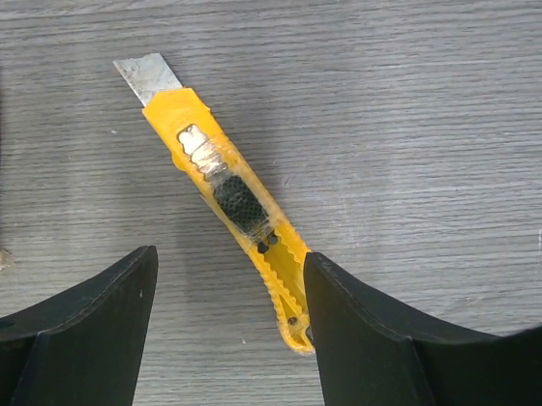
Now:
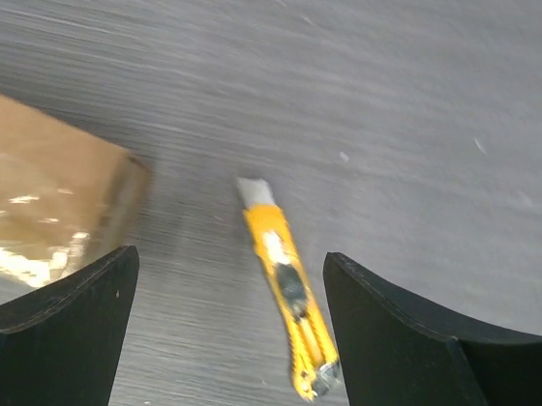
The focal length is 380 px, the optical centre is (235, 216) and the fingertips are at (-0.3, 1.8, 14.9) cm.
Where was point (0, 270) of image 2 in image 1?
out of view
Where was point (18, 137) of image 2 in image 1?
out of view
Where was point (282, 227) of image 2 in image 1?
[202, 118]
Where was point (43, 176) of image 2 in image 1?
out of view
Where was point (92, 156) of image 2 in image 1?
out of view
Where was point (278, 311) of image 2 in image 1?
[233, 239]
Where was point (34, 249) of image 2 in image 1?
out of view
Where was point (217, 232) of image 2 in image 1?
[119, 152]
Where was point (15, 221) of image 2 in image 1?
out of view
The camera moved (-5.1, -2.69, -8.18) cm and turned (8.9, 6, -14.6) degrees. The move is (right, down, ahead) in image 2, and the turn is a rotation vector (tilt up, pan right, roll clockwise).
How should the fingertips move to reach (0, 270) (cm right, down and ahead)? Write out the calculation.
In image 1: out of view, so can't triangulate
Depth ≈ 16.2 cm
Right of the camera ≈ -10.2 cm
Down from the camera ≈ 2.3 cm
From the fingertips = (right, down, depth) − fingertips = (-10.2, 2.3, 16.2) − (-0.3, 1.8, 14.9) = (-9.9, 0.5, 1.3) cm
Between the fingers? no
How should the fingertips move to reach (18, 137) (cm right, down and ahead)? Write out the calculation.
In image 1: out of view, so can't triangulate
Depth ≈ 16.4 cm
Right of the camera = (x − centre x) × depth / focal length = (18 − 235) × 16.4 / 380 = -9.4 cm
Down from the camera = (y − centre y) × depth / focal length = (137 − 216) × 16.4 / 380 = -3.4 cm
From the fingertips = (right, down, depth) − fingertips = (-9.4, -3.4, 16.4) − (-0.3, 1.8, 14.9) = (-9.1, -5.2, 1.5) cm
Between the fingers? no
